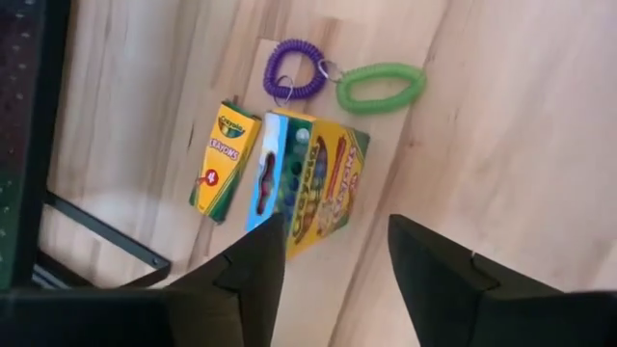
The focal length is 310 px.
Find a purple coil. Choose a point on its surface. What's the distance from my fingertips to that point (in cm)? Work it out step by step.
Where the fingertips would meet: pixel (339, 230), depth ~ 11.0 cm
Purple coil: pixel (292, 44), depth ~ 24.4 cm
Forward = object depth - fingertip depth = 24.4 - 11.0 = 13.4 cm
Right of the fingertips ~ -2.5 cm
Down from the fingertips ~ -12.2 cm
Distance = sqrt(forward**2 + right**2 + down**2) = sqrt(13.4**2 + (-2.5)**2 + (-12.2)**2) = 18.3 cm
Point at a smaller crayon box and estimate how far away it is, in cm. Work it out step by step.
Pixel: (236, 126)
Edge pixels: (204, 214), (242, 110)
Size in the image = sqrt((242 - 204)**2 + (214 - 110)**2) = 111 px
Real size ~ 9.8 cm
Distance = focal length * real size / size in the image = 310 * 9.8 / 111 = 27.4 cm
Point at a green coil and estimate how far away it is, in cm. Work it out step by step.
Pixel: (387, 70)
Edge pixels: (336, 93), (425, 82)
Size in the image = sqrt((425 - 336)**2 + (93 - 82)**2) = 90 px
Real size ~ 6.1 cm
Distance = focal length * real size / size in the image = 310 * 6.1 / 90 = 21.0 cm
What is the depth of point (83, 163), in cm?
35.7
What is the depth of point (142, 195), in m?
0.33
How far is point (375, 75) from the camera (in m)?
0.22
